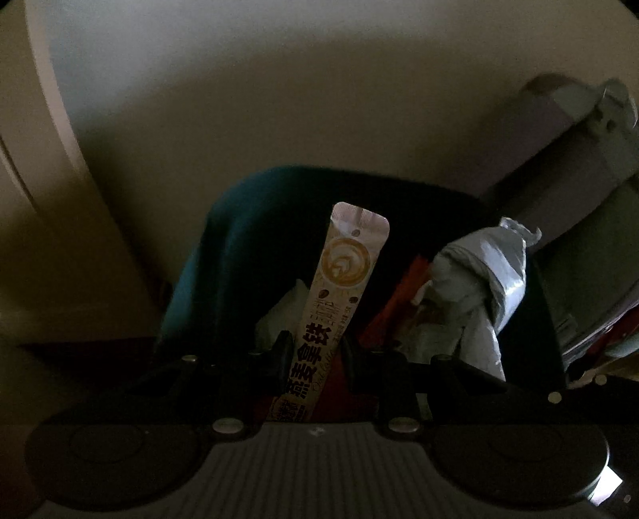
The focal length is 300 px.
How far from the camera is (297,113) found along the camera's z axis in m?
0.367

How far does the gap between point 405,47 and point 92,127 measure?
1.545 ft

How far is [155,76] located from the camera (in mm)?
299

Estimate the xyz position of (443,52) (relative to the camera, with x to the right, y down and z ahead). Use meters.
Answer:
(0.155, -0.264, 0.275)

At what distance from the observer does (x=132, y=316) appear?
0.665m

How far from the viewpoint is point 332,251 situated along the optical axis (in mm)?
122

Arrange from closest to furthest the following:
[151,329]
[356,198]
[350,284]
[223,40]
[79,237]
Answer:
[350,284], [356,198], [223,40], [79,237], [151,329]

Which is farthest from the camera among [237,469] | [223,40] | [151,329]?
[151,329]

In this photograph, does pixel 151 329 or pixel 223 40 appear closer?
pixel 223 40

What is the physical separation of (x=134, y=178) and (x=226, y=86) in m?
0.245

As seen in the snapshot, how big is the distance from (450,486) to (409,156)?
446 mm

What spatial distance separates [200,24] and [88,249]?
0.438 meters

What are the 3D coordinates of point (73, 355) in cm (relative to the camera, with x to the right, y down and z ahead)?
(-78.4, 28.7, 68.6)

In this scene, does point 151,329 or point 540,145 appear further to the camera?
point 151,329

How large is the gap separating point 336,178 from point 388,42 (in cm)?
23.5

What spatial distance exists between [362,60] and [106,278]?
61.9 centimetres

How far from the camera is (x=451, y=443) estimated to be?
5.1cm

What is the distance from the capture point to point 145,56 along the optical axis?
0.271 m

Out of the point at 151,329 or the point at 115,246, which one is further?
the point at 151,329

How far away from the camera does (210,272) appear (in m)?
0.152

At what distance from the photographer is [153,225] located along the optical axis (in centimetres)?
53.3

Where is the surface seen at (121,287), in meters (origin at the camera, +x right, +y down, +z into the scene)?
(-0.438, 0.048, 0.561)

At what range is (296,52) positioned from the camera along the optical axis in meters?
0.293
